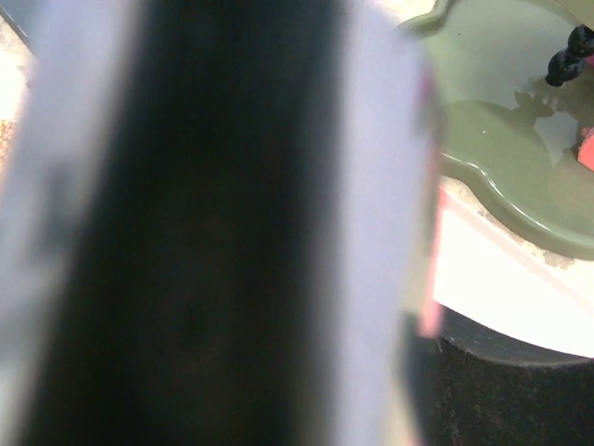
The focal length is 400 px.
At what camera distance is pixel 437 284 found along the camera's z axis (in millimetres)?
258

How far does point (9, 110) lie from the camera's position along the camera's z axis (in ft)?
1.00

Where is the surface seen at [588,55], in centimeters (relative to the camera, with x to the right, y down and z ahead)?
(20.6, -11.8, 28.9)

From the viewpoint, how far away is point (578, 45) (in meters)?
0.29

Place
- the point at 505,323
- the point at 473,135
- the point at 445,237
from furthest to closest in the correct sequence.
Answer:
the point at 473,135 > the point at 445,237 > the point at 505,323

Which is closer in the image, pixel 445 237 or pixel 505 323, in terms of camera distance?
pixel 505 323

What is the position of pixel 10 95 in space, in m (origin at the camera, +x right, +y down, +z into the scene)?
(-0.227, -0.101, 0.312)

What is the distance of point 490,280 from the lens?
0.26 m

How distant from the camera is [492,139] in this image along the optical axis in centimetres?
30.5

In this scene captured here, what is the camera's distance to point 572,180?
0.29 m

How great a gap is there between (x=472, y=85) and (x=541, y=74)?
2.48 inches

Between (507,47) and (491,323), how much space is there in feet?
0.81

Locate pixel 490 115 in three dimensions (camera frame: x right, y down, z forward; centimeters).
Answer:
(15.0, -8.3, 31.6)

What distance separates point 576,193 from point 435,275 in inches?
4.92

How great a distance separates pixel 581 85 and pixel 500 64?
0.07 meters

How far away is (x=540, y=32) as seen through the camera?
368 millimetres

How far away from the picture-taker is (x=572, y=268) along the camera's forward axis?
10.48 inches

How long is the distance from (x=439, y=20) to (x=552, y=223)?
0.659 feet

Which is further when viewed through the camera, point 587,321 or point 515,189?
point 515,189

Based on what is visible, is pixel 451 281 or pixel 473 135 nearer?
pixel 451 281

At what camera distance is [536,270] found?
264mm

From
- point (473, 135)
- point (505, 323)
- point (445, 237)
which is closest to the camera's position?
point (505, 323)

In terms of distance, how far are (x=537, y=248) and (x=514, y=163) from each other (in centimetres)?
6.4
